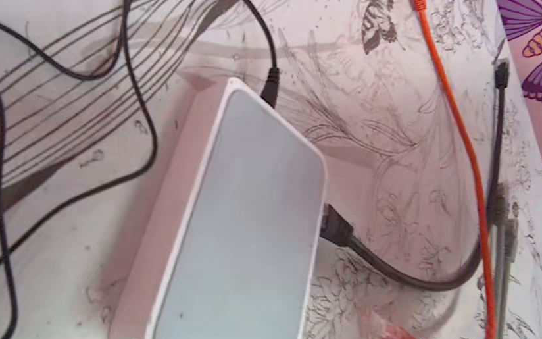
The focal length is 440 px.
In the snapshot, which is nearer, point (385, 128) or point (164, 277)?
point (164, 277)

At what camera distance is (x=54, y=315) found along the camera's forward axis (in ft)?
0.448

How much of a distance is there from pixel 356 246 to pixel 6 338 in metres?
0.169

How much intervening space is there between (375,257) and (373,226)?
0.019 m

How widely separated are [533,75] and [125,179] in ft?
2.146

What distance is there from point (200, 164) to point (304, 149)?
61 mm

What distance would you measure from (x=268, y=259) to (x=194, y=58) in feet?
0.280

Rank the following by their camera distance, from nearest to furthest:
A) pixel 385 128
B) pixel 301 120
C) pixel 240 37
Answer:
1. pixel 240 37
2. pixel 301 120
3. pixel 385 128

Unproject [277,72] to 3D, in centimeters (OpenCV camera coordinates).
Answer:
(0.2, -4.8, 22.8)

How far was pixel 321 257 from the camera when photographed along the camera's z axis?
0.772ft

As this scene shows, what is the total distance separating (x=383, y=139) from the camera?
0.303m

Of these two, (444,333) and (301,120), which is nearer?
(301,120)

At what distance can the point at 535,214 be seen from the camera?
0.541 m

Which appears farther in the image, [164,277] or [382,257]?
[382,257]

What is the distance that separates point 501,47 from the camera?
1.882ft

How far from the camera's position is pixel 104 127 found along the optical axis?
155mm

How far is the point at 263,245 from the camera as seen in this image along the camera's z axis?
0.577ft

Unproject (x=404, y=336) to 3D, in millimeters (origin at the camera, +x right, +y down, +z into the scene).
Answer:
(53, 63, 190)

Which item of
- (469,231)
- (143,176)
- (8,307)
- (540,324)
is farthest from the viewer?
(540,324)

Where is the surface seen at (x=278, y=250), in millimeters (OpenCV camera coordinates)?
(2, 29, 182)

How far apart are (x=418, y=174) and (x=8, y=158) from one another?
10.86 inches

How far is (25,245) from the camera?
0.133 m

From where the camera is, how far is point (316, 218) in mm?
202
